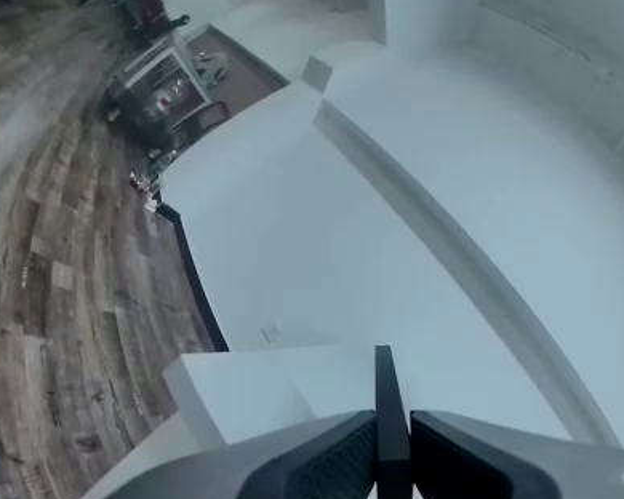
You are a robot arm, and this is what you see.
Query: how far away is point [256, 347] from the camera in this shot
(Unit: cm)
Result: 125.1 cm
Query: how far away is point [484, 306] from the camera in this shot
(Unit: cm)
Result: 93.0 cm
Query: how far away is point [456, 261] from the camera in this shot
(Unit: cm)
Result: 106.6 cm
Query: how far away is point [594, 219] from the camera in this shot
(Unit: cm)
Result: 73.4 cm
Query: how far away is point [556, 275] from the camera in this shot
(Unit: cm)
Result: 72.8 cm
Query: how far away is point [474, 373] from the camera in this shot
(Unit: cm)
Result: 82.4 cm
